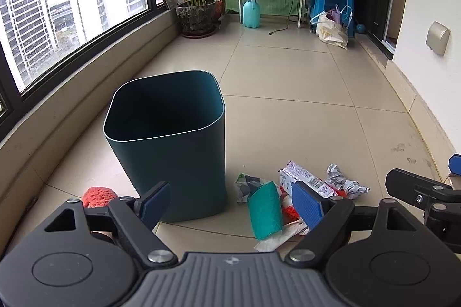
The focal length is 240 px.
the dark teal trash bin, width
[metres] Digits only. 0.20
